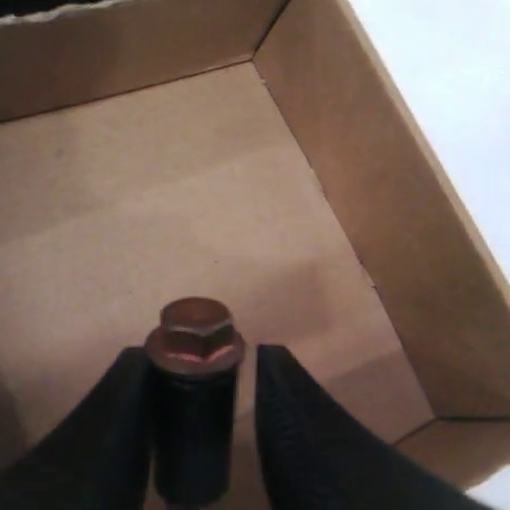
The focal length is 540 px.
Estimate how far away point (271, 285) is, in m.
0.205
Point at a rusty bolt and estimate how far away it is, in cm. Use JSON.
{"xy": [195, 323], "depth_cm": 10.0}
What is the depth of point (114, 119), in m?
0.205
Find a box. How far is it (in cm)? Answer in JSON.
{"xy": [61, 171], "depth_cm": 19.3}
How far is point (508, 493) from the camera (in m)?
0.211
